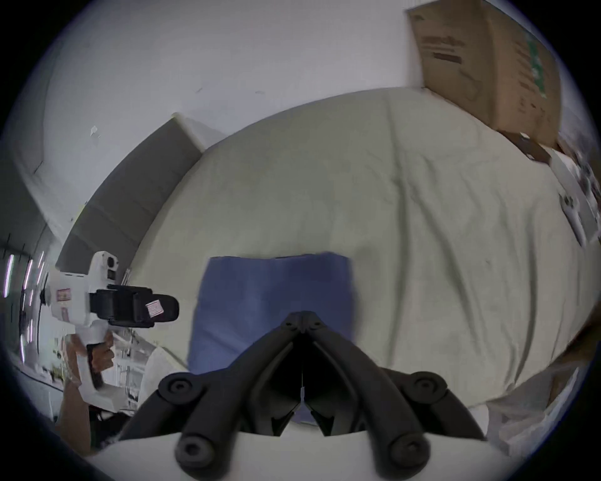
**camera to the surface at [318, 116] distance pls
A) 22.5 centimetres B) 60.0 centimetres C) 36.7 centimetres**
B

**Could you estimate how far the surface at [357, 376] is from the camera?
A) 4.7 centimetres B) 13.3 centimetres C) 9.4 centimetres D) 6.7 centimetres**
A

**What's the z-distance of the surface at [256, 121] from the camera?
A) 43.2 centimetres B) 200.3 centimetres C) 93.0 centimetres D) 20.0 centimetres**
C

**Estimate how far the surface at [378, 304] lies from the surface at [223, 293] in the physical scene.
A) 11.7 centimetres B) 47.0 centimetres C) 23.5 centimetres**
C

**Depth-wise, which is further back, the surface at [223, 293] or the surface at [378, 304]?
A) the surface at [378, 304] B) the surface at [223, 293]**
B

